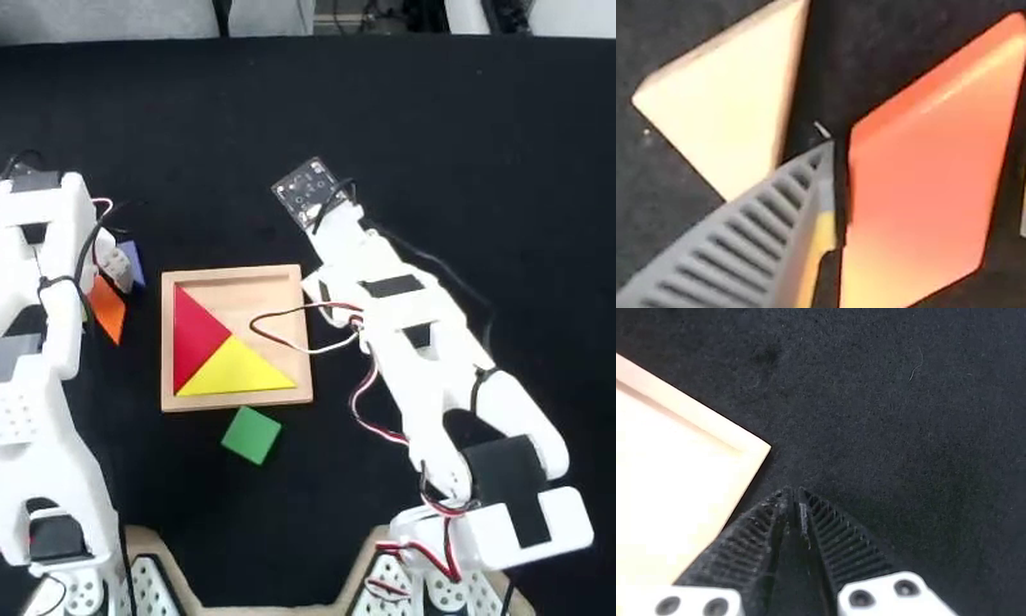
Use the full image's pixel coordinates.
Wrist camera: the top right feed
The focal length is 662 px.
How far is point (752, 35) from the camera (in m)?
0.097
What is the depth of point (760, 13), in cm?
10.0
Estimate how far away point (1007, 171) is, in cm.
11.3
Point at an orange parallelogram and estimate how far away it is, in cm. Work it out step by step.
Pixel: (930, 172)
Edges: (848, 157), (995, 190)
Apparent span = sqrt((995 - 848)**2 + (190 - 157)**2) = 151 px
True span ~ 2.4 cm
Depth = focal length * true span / apparent span = 662 * 2.4 / 151 = 10.5 cm
